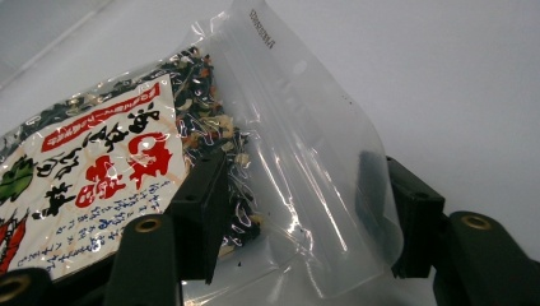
[INFO] nearer the camera, pixel (17, 165) or pixel (87, 204): pixel (87, 204)
[INFO] distance from pixel (436, 98) to pixel (383, 78): 28 mm
[INFO] pixel (172, 144) z-depth: 132 mm
[INFO] camera range to pixel (436, 98): 130 mm
[INFO] est. distance pixel (172, 144) to pixel (87, 204): 46 mm
[INFO] range to pixel (170, 157): 128 mm
[INFO] pixel (383, 78) observed depth: 145 mm
